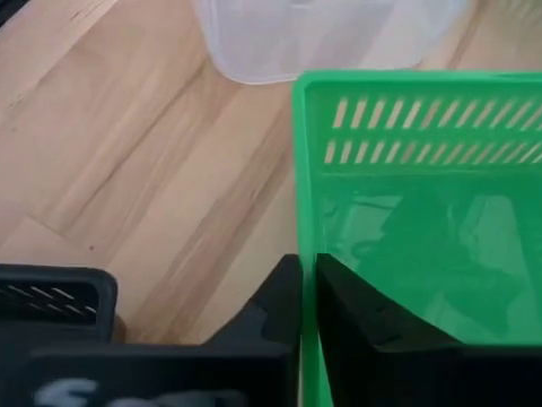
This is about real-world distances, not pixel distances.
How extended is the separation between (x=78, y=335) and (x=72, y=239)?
0.042 meters

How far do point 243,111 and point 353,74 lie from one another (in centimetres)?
7.8

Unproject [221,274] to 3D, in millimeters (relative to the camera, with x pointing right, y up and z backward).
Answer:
(-21, -30, -158)

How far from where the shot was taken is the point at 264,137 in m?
0.182

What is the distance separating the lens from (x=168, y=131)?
183 mm

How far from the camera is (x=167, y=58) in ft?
0.653

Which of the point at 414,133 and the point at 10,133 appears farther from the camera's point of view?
the point at 10,133

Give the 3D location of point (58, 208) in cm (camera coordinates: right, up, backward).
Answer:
(-9.9, -0.2, -16.8)

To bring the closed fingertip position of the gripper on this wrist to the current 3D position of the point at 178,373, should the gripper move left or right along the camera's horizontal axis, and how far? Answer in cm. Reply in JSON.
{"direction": "left", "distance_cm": 1.9}

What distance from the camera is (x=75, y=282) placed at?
0.339ft

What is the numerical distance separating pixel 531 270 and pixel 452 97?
0.090 m

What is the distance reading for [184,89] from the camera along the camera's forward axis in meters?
0.192

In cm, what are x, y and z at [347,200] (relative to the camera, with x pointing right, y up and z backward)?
(3.5, 0.1, -16.9)

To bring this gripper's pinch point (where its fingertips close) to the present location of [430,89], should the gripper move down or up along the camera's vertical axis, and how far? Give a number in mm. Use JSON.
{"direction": "up", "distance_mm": 58}

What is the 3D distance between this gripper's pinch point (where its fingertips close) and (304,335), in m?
0.022

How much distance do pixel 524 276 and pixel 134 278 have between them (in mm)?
170

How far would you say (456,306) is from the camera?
0.507 ft

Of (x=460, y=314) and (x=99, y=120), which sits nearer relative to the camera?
(x=460, y=314)

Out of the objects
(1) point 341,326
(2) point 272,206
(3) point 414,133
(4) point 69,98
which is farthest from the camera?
(4) point 69,98

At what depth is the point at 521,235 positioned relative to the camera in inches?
6.47

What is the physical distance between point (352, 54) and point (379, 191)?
82 mm

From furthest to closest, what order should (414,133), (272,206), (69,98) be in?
(69,98), (272,206), (414,133)

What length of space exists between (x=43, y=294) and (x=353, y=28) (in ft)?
0.649

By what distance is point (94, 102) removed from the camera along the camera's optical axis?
189mm

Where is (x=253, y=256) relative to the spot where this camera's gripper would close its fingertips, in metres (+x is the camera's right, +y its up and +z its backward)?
(-0.018, -0.004, -0.052)

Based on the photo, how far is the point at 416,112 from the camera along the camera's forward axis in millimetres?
135
